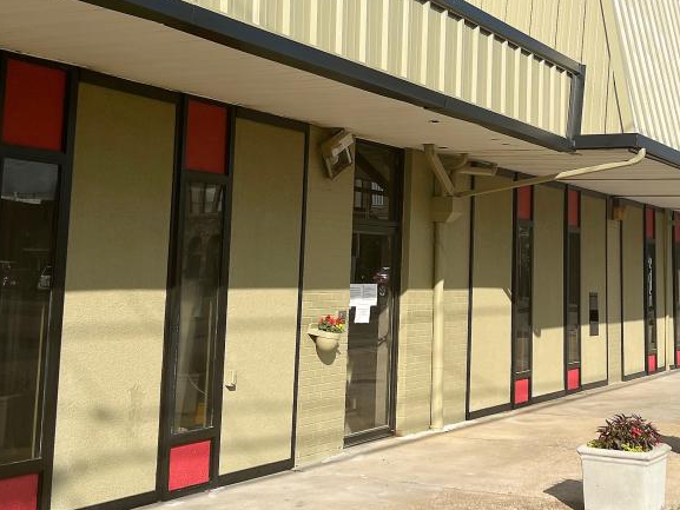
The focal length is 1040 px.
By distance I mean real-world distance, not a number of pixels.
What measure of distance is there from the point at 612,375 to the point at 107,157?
500 inches

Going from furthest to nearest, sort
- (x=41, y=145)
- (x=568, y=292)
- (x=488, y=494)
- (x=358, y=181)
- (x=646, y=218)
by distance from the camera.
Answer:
(x=646, y=218) > (x=568, y=292) > (x=358, y=181) > (x=488, y=494) > (x=41, y=145)

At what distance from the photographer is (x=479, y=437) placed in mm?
12571

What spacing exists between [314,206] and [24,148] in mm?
3692

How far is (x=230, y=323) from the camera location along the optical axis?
9.65 meters

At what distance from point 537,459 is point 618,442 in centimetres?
265

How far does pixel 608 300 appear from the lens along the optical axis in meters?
18.3

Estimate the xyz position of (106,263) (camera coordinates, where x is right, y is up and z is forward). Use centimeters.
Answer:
(-180, -5, 836)

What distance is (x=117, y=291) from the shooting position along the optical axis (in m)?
8.49

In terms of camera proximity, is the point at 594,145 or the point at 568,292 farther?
the point at 568,292

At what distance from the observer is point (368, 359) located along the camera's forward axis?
12.0m

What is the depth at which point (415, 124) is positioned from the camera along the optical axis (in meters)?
10.5

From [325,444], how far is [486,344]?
12.8ft

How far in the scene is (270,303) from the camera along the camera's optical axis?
10170 millimetres

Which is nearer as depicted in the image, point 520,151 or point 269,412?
point 269,412

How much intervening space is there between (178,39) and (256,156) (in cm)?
308

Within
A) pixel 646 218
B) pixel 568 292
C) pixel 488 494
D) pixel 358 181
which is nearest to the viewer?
pixel 488 494

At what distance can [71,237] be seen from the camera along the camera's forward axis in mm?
8053

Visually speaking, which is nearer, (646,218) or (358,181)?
(358,181)

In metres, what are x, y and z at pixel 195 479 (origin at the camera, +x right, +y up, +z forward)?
(-1.22, -1.91, 9.40)

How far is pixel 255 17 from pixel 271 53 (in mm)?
278

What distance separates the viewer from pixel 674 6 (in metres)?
15.6

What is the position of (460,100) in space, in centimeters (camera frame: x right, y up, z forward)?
(114, 146, 973)
